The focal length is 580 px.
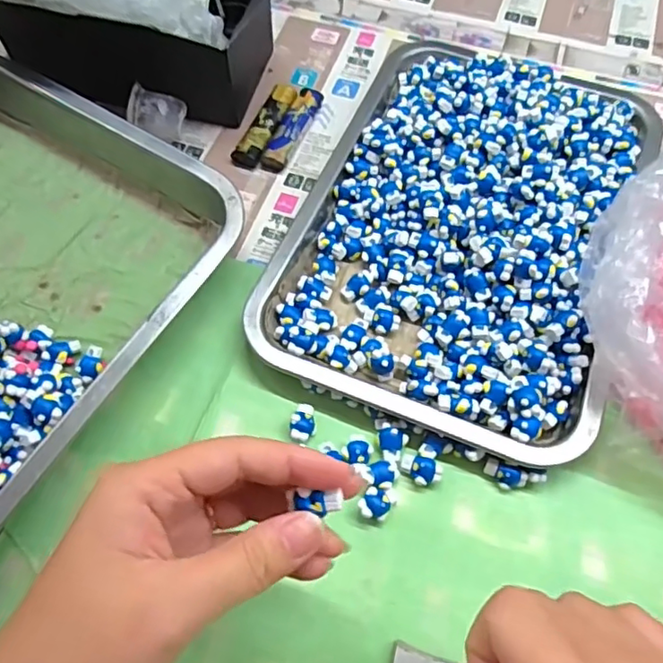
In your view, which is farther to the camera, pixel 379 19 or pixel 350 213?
pixel 379 19

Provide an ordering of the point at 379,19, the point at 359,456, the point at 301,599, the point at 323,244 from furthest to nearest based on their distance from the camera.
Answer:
1. the point at 379,19
2. the point at 323,244
3. the point at 359,456
4. the point at 301,599

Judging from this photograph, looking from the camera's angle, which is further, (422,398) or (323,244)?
(323,244)

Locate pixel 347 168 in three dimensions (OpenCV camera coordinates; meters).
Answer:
(0.011, -0.113, 0.403)

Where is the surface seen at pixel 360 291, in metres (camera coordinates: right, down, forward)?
(0.018, -0.025, 0.368)

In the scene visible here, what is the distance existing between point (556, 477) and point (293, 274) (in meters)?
0.197

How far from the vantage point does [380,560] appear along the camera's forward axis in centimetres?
30.0

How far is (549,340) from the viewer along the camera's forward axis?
1.116ft

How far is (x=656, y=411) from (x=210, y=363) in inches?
9.74

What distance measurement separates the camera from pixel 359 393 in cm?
33.6

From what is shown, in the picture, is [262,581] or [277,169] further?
[277,169]

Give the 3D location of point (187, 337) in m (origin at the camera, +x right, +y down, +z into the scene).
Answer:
(-0.089, 0.004, 0.361)

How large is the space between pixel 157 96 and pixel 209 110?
0.038 m

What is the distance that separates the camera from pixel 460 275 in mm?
364

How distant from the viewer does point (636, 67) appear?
0.486 meters

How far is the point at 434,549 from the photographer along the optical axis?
303mm

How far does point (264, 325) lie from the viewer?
34.9 centimetres

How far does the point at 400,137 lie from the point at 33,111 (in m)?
0.262

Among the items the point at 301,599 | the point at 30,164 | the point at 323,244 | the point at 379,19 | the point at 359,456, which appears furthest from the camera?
the point at 379,19

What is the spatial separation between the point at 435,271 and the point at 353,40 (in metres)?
0.251

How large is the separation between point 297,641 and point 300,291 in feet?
0.641

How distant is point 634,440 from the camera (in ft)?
1.014

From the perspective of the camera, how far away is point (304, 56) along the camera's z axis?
1.611 feet
